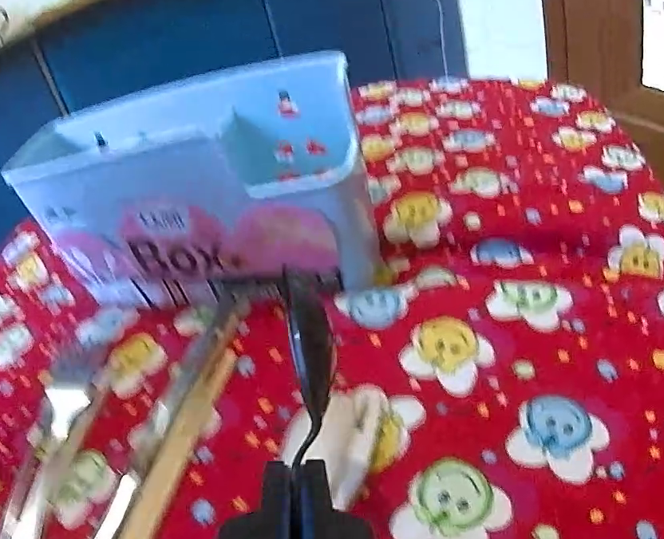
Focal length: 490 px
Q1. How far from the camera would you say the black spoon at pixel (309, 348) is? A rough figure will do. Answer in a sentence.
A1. It's roughly 12 cm from the lens.

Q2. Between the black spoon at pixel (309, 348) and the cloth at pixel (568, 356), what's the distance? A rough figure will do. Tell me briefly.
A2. Roughly 13 cm.

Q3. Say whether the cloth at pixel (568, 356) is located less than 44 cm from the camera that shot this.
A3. yes

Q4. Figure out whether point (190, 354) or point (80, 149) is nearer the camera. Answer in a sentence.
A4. Point (190, 354) is the nearer one.

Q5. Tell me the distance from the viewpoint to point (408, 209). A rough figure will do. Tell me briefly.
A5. 30 cm, roughly.

